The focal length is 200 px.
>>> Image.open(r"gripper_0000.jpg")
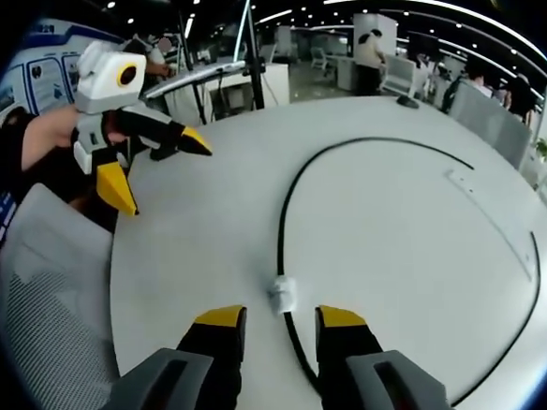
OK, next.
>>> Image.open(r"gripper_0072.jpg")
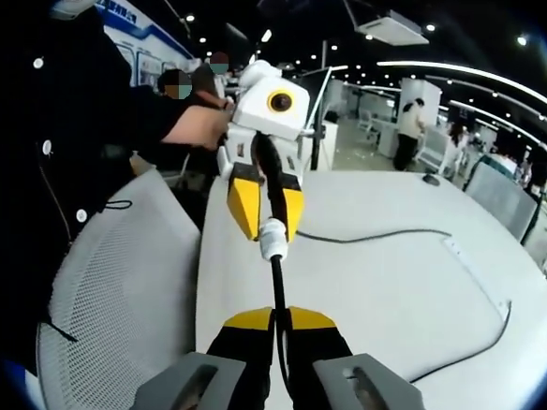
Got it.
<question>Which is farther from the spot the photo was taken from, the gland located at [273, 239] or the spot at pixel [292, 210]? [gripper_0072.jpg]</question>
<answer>Between the gland located at [273, 239] and the spot at pixel [292, 210], the more distant from the lens is the spot at pixel [292, 210].</answer>
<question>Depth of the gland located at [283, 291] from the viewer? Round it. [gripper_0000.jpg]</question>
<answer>The gland located at [283, 291] is at a depth of 6 in.</answer>
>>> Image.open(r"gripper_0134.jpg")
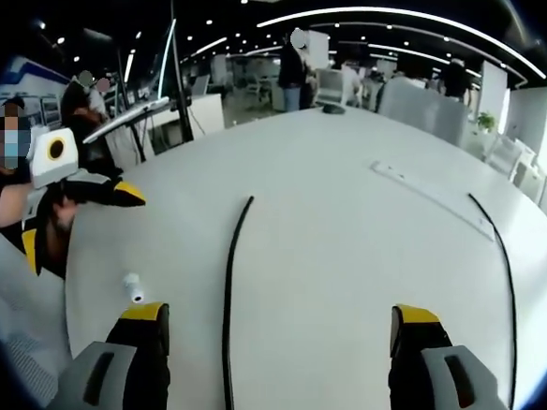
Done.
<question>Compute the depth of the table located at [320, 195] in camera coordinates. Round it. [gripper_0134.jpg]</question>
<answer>The table located at [320, 195] appears at a camera distance of 12 in.</answer>
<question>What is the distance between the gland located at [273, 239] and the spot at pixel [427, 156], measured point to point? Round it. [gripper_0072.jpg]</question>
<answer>The distance separating the gland located at [273, 239] and the spot at pixel [427, 156] is roughly 115 in.</answer>
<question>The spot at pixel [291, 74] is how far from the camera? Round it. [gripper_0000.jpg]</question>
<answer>The range from the camera to the spot at pixel [291, 74] is 167 in.</answer>
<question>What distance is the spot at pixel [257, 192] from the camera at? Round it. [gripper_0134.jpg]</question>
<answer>The distance from the camera to the spot at pixel [257, 192] comes out to 12 in.</answer>
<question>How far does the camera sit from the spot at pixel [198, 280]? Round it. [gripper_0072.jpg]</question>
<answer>The picture puts the spot at pixel [198, 280] at a depth of 12 in.</answer>
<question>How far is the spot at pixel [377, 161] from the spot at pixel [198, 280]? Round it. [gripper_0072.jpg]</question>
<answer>Measured in 3D, the distance from the spot at pixel [377, 161] to the spot at pixel [198, 280] is 148 in.</answer>
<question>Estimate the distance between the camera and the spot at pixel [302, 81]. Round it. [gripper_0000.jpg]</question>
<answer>The camera is separated from the spot at pixel [302, 81] by 148 in.</answer>
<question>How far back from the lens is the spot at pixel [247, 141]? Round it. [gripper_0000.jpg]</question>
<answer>The camera is separated from the spot at pixel [247, 141] by 15 in.</answer>
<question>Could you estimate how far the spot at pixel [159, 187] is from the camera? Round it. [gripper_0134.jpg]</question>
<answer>Seen from the camera, the spot at pixel [159, 187] lies at a depth of 14 in.</answer>
